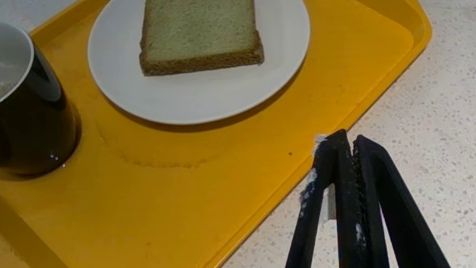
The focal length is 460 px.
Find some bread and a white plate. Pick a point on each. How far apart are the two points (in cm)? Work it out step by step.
Bread: at (199, 30), depth: about 41.3 cm
White plate: at (199, 97), depth: about 39.9 cm
Gap in the image plane: about 6.3 cm
Depth gap = 41.3 - 39.9 = 1.4 cm
Straight-line distance = sqrt(gap in the image plane^2 + depth gap^2) = sqrt(6.3^2 + 1.4^2) = 6.5 cm
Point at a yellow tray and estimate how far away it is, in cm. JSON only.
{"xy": [96, 242], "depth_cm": 34.5}
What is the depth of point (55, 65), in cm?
42.9
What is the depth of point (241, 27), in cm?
41.6
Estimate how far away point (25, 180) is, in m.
0.371
